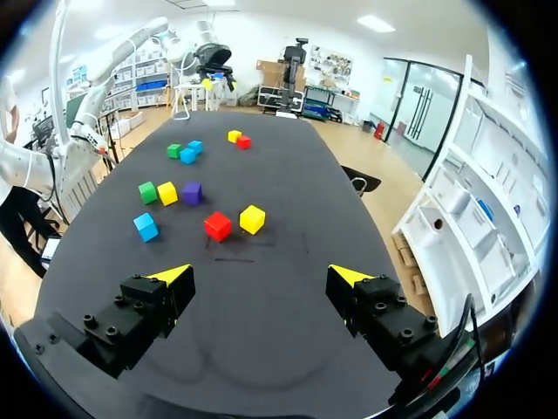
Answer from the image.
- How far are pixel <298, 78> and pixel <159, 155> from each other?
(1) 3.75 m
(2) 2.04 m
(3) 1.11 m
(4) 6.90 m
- 1
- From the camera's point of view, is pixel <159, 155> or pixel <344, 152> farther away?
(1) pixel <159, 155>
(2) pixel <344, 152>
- 2
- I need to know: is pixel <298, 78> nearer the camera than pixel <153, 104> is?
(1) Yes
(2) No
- 1
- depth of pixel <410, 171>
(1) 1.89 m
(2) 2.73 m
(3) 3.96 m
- 2
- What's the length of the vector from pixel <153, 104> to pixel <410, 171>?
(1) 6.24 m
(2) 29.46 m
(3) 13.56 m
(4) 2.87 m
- 1
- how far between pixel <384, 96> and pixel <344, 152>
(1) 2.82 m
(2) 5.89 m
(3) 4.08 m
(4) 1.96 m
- 1
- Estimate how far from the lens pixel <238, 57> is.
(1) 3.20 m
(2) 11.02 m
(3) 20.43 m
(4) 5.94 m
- 1
